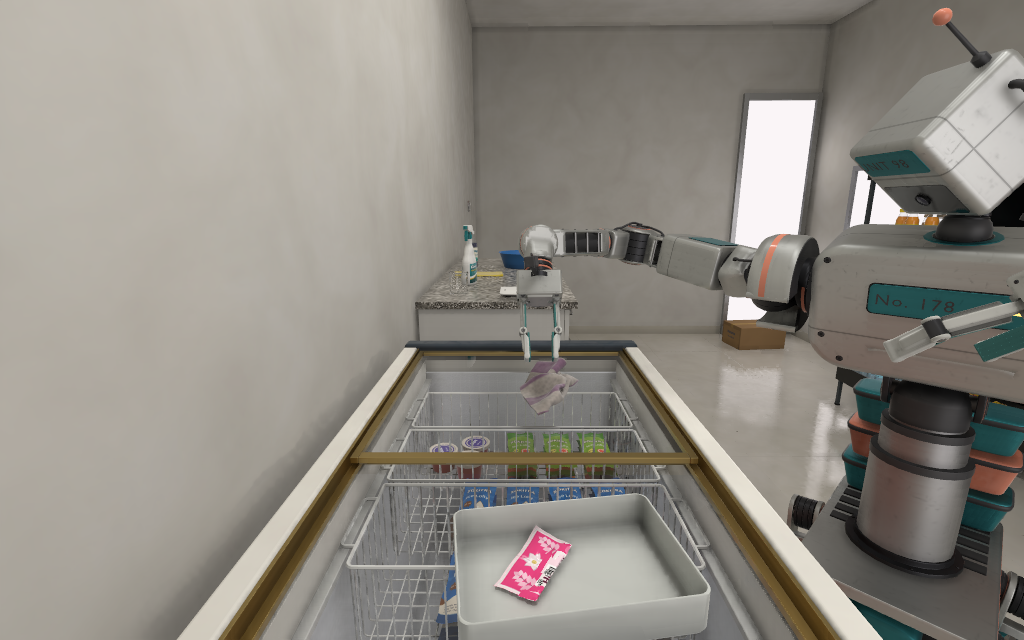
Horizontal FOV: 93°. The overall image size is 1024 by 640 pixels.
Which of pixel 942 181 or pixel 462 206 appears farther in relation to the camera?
pixel 462 206

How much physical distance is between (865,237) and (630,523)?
0.689 metres

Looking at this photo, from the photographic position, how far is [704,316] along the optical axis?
187.76 inches

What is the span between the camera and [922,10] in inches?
126.86

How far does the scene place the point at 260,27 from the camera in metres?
0.736

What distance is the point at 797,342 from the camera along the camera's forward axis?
4.485m

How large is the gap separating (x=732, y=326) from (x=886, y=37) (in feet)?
7.854

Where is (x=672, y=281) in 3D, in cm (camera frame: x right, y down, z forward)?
(155.5, -37.3, 469.1)

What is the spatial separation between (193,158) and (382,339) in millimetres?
855

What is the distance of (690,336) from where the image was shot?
185.13 inches

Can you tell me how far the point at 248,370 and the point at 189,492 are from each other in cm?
18.3

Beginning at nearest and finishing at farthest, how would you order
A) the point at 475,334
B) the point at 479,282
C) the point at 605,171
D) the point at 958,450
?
1. the point at 958,450
2. the point at 475,334
3. the point at 479,282
4. the point at 605,171

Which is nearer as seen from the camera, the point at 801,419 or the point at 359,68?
the point at 359,68

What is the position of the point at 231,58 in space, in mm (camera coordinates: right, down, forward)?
(-383, -357, 661)

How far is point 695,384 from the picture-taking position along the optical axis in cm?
345.8

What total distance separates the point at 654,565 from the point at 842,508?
0.827 meters

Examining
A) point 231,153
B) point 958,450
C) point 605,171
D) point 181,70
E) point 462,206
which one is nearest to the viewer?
point 181,70

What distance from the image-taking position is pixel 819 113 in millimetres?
4289

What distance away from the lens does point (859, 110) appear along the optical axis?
3.816 meters

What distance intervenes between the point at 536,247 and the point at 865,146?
61.4cm

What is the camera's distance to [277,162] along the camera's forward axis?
2.585 feet

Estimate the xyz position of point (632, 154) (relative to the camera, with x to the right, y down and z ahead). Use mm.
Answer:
(1100, -1511, 4422)

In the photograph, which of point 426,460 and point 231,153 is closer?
point 231,153
